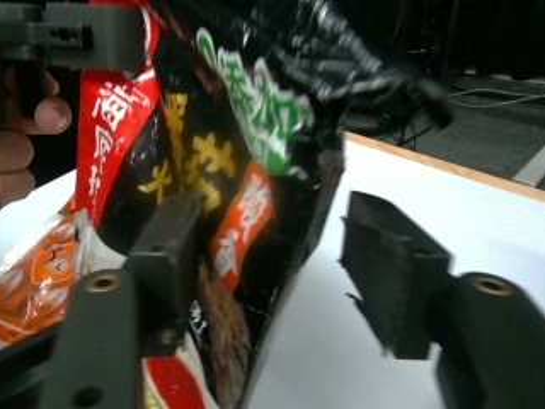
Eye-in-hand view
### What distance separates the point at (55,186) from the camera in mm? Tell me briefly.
In camera coordinates, the point at (55,186) has a depth of 520 mm.

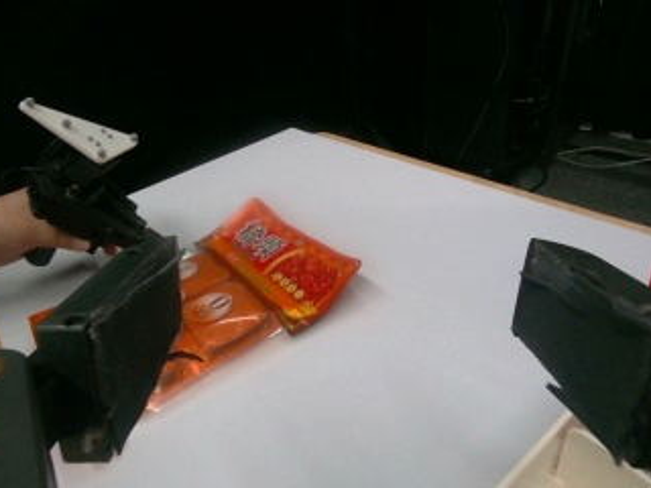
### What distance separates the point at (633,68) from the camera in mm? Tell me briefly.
In camera coordinates, the point at (633,68) has a depth of 1864 mm.

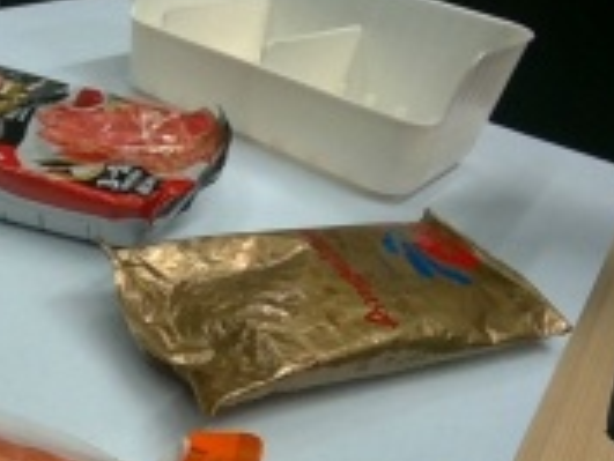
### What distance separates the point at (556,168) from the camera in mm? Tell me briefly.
In camera coordinates, the point at (556,168) has a depth of 576 mm.

